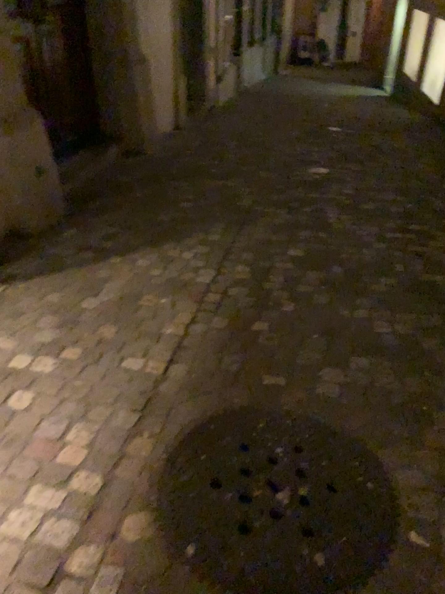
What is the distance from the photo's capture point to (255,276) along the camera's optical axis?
107 inches

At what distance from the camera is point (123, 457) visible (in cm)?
160

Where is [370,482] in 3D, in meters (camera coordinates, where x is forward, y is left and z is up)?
(1.51, -0.46, -0.59)

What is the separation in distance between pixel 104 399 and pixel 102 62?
3.43 meters

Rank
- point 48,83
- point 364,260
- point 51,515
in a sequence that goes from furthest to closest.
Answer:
point 48,83 → point 364,260 → point 51,515

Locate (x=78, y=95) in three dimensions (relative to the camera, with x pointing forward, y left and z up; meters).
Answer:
(4.23, 1.22, 1.67)

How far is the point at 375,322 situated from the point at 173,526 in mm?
1357

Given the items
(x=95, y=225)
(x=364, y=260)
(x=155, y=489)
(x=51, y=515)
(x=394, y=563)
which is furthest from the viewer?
(x=95, y=225)

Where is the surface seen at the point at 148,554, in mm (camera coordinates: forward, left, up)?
(1303, 193, -695)

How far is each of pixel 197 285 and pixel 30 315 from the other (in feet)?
2.76

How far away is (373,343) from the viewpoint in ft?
7.11

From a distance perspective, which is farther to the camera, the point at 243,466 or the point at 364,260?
the point at 364,260

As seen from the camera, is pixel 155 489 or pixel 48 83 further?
pixel 48 83

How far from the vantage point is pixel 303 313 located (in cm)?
238

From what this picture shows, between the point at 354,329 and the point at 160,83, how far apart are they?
365cm

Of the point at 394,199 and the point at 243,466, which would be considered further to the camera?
the point at 394,199

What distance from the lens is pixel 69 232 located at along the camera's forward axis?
317cm

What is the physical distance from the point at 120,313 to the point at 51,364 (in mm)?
462

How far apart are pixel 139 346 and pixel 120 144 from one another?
3.12 m

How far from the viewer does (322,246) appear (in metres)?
3.13

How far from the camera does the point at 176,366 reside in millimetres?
2023

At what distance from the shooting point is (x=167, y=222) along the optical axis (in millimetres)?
3395

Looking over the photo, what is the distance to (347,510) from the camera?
1423mm
